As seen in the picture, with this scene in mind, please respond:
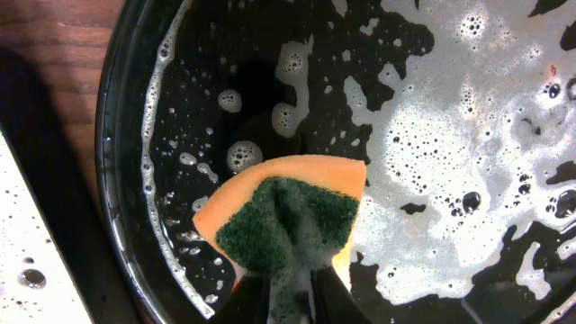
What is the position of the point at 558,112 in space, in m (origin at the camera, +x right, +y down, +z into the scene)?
(0.163, -0.031, 0.175)

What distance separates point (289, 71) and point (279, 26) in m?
0.02

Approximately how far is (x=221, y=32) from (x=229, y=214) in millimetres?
97

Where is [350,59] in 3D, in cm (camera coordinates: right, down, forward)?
(3.2, -5.4, 15.3)

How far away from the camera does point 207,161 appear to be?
6.24 inches

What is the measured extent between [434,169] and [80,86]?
20.0 centimetres

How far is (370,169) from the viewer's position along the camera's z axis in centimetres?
17.2

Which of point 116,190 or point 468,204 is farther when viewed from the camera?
point 468,204

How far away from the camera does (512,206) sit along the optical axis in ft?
0.62

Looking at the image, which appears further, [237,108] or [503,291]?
[503,291]

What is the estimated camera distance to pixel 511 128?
6.88 inches

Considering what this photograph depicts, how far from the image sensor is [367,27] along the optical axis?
0.491 ft

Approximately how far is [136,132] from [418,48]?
15.3cm

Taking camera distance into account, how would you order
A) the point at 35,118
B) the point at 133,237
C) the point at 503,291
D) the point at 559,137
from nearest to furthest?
the point at 35,118 → the point at 133,237 → the point at 559,137 → the point at 503,291

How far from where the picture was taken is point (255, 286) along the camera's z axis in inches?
2.75

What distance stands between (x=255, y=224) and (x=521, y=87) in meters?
0.18

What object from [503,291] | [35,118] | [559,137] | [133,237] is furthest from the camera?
[503,291]

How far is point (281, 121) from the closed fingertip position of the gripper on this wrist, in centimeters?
8.4

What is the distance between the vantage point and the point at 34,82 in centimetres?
13.8

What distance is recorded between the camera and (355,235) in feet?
0.60

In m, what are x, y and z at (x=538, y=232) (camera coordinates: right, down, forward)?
(0.171, 0.048, 0.199)

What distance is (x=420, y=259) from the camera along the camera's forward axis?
7.62 inches

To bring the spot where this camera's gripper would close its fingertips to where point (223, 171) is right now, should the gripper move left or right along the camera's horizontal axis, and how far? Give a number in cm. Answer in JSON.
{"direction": "left", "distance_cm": 3.6}

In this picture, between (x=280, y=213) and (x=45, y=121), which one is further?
(x=45, y=121)

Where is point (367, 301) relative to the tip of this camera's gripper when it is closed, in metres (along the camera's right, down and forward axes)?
(0.054, 0.061, 0.103)

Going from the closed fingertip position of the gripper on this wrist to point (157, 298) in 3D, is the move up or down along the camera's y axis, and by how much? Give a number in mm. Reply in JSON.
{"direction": "down", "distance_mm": 41}

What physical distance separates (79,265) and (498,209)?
0.793 ft
